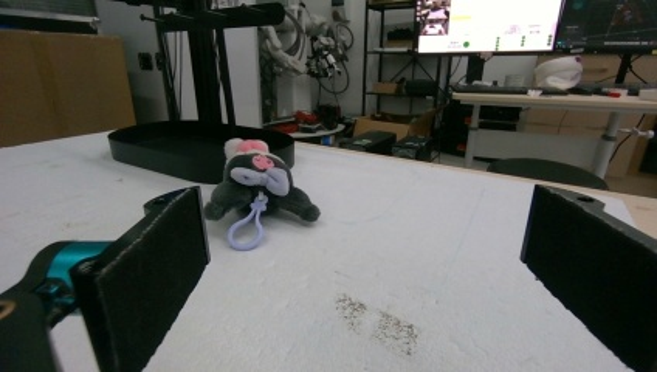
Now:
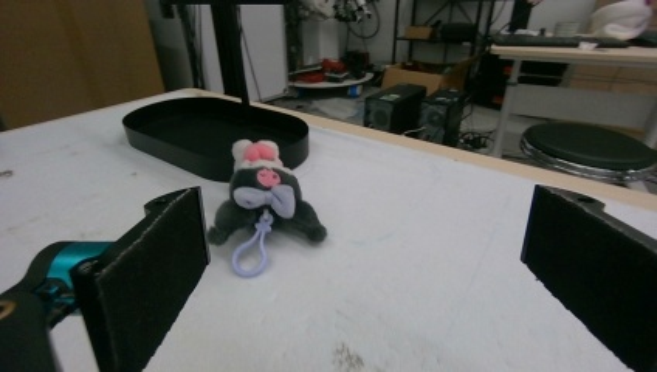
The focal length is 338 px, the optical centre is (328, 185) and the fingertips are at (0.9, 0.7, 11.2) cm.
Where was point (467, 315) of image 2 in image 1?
[458, 270]
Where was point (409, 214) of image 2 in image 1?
[395, 202]
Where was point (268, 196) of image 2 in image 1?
[264, 176]
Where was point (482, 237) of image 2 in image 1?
[464, 217]
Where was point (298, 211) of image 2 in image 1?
[291, 194]
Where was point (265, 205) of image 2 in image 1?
[260, 186]
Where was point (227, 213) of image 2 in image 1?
[223, 191]
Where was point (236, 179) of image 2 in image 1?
[231, 163]
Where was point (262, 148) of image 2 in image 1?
[254, 143]
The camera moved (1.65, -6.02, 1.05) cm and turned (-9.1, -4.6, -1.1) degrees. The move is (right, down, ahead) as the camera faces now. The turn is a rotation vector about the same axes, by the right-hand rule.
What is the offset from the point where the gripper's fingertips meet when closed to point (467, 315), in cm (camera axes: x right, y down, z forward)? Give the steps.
Same point in image 1: (458, 270)
Lens distortion: small
With the camera's turn undone = (458, 270) rotated by (9.1, 4.6, 1.1) degrees = (485, 219)
Disparity in y = 219 − 315 = -96 px
Pixels from centre = 219 − 185 = 34 px
Depth = (focal length × move down − pixels from centre × move ahead) / disparity = (338 × (-6.02) − 34 × 1.05) / (-96) = (-2034.76 − 35.7) / (-96) = -2070.46 / (-96) = 21.6 cm
Right of the camera = (x − centre x) × depth / focal length = (467 − 328) × 21.6 / 338 = 8.9 cm
Down from the camera = (y − centre y) × depth / focal length = (315 − 185) × 21.6 / 338 = 8.3 cm
Offset = (right, down, depth) − fingertips = (8.9, 8.3, 21.6) − (0.9, 0.7, 11.2) = (8.0, 7.6, 10.4) cm
Between the fingers? no
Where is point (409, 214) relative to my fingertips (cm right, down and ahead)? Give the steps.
Same point in image 1: (395, 202)
Lens distortion: small
With the camera's turn undone = (395, 202) rotated by (9.1, 4.6, 1.1) degrees = (424, 150)
Disparity in y = 150 − 214 = -64 px
Pixels from centre = 150 − 185 = -35 px
Depth = (focal length × move down − pixels from centre × move ahead) / disparity = (338 × (-6.02) − (-35) × 1.05) / (-64) = (-2034.76 − (-36.75)) / (-64) = -1998.01 / (-64) = 31.2 cm
Right of the camera = (x − centre x) × depth / focal length = (409 − 328) × 31.2 / 338 = 7.5 cm
Down from the camera = (y − centre y) × depth / focal length = (214 − 185) × 31.2 / 338 = 2.7 cm
Offset = (right, down, depth) − fingertips = (7.5, 2.7, 31.2) − (0.9, 0.7, 11.2) = (6.6, 2.0, 20.0) cm
Between the fingers? no
